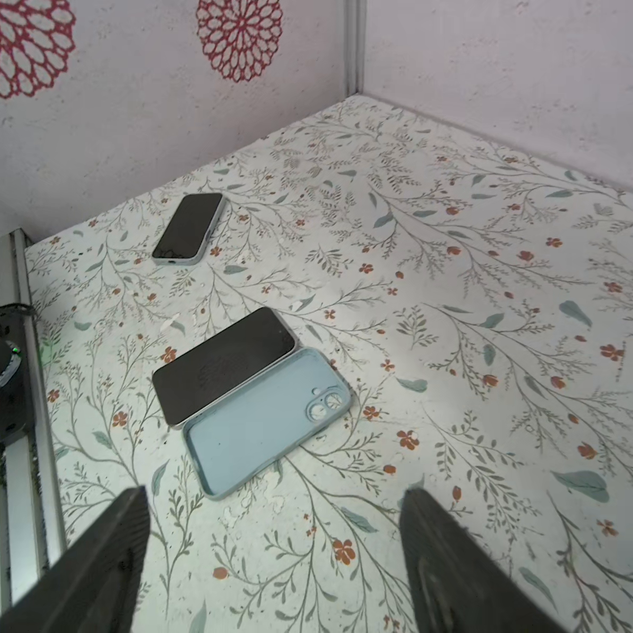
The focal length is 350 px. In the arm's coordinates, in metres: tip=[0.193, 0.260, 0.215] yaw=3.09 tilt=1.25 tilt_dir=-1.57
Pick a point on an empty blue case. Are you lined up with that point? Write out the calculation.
Empty blue case: at (267, 422)
Where the gripper would land, going straight down: (323, 609)
Error right in the image ≈ -0.039 m
Error up in the image ≈ 0.127 m
Image right, in the arm's axes = (cos(yaw), sin(yaw)) = (cos(3.09), sin(3.09)) = (-0.999, 0.052)
Image up, in the arm's axes = (-sin(yaw), cos(yaw)) = (-0.052, -0.999)
Move = error right * image right + error up * image up = -0.039 * (-0.999, 0.052) + 0.127 * (-0.052, -0.999) = (0.032, -0.129) m
Target = tip + move = (0.193, 0.260) + (0.032, -0.129) = (0.225, 0.131) m
Distance to move = sqrt(0.032^2 + (-0.129)^2) = 0.133 m
Lined up (within 0.02 m)? 0.133 >= 0.02, so no
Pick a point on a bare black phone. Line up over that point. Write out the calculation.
Bare black phone: at (222, 364)
Where the gripper would land, going straight down: (323, 609)
Error right in the image ≈ -0.085 m
Error up in the image ≈ 0.188 m
Image right, in the arm's axes = (cos(yaw), sin(yaw)) = (cos(3.09), sin(3.09)) = (-0.999, 0.052)
Image up, in the arm's axes = (-sin(yaw), cos(yaw)) = (-0.052, -0.999)
Move = error right * image right + error up * image up = -0.085 * (-0.999, 0.052) + 0.188 * (-0.052, -0.999) = (0.075, -0.192) m
Target = tip + move = (0.193, 0.260) + (0.075, -0.192) = (0.268, 0.068) m
Distance to move = sqrt(0.075^2 + (-0.192)^2) = 0.206 m
Lined up to begin with (within 0.02 m)? 0.206 >= 0.02, so no
